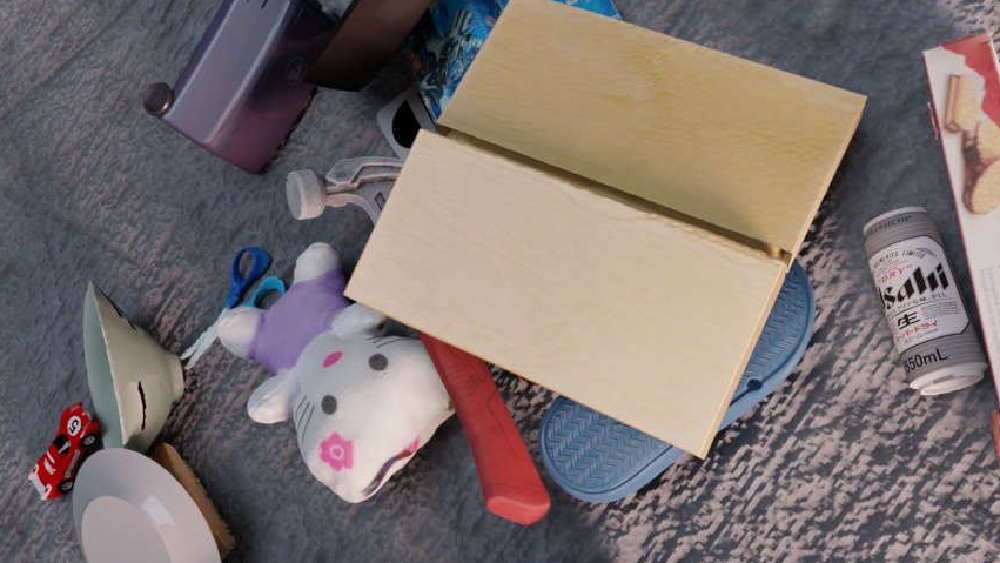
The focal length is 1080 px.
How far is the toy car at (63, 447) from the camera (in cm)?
98.1
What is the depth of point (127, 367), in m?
0.89
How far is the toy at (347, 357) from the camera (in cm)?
81.5
